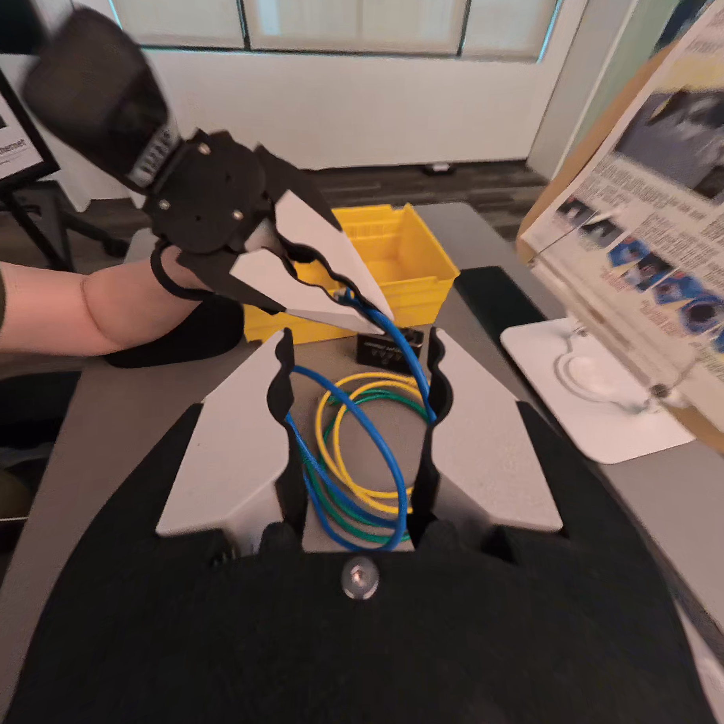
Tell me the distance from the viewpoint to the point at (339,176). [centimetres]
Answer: 265.0 cm
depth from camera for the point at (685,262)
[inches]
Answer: 10.6 in
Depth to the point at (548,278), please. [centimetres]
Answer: 36.2 cm
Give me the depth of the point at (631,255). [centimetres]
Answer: 30.4 cm
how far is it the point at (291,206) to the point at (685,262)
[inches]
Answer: 13.0 in
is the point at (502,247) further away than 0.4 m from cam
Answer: yes
